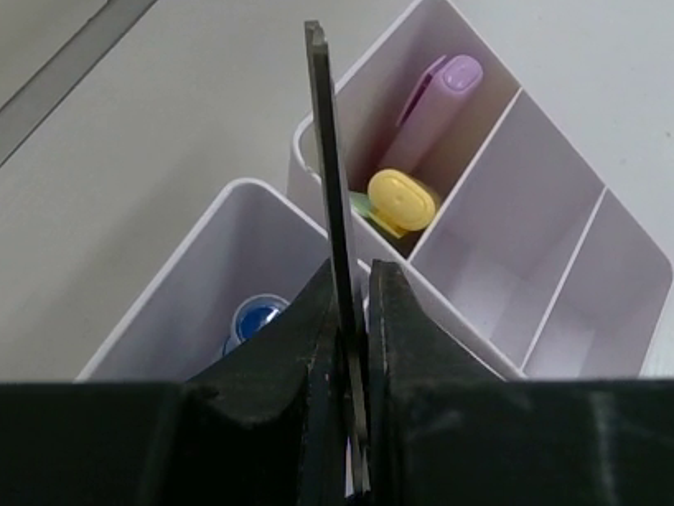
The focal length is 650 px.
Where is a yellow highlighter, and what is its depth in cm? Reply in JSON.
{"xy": [404, 205], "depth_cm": 20.8}
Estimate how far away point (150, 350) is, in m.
0.168
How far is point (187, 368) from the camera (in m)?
0.194
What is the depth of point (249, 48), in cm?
38.1
